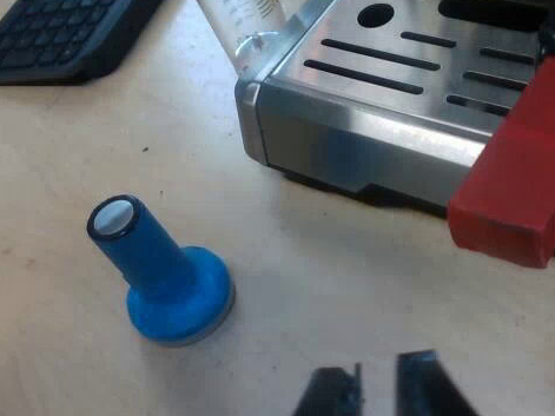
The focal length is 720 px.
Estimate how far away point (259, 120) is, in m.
0.35
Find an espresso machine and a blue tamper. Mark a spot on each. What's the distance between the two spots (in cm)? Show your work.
Espresso machine: pixel (368, 132), depth ≈ 31.9 cm
Blue tamper: pixel (167, 273), depth ≈ 32.1 cm
Offset in the image plane ≈ 10.9 cm
Depth offset = 32.1 - 31.9 = 0.2 cm
Total distance = sqrt(offset in the image plane^2 + depth offset^2) = sqrt(10.9^2 + 0.2^2) = 10.9 cm
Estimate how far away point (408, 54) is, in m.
0.34
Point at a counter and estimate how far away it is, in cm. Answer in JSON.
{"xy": [332, 297], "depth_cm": 33.6}
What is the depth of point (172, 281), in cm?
32.4
